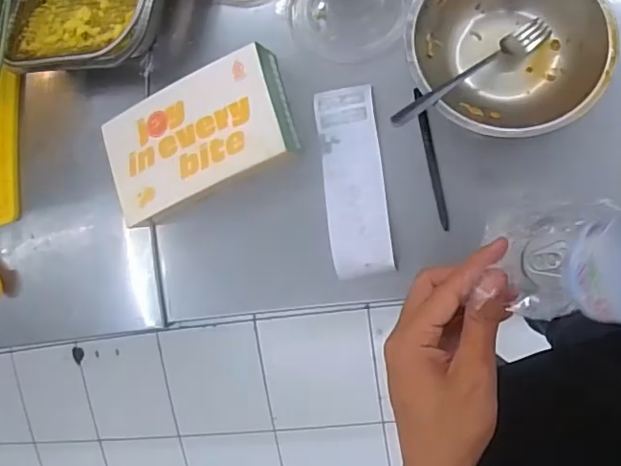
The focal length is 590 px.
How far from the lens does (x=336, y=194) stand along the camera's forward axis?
561mm

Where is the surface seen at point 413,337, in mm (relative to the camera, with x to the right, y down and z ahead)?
(58, 59, 323)

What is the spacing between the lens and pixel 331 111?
1.831ft

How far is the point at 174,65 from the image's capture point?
643 mm

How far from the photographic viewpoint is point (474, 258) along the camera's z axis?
1.111ft

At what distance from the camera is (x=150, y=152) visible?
0.56 meters

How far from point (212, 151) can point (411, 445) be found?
0.33 meters

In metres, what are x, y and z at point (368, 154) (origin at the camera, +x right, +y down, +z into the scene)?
(0.053, -0.074, 0.557)

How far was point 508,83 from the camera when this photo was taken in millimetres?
525

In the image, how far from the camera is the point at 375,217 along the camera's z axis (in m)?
0.55

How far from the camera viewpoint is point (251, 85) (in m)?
0.53

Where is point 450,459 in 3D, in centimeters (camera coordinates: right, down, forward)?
(7.5, 12.6, 30.4)

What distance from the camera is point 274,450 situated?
1.53 meters
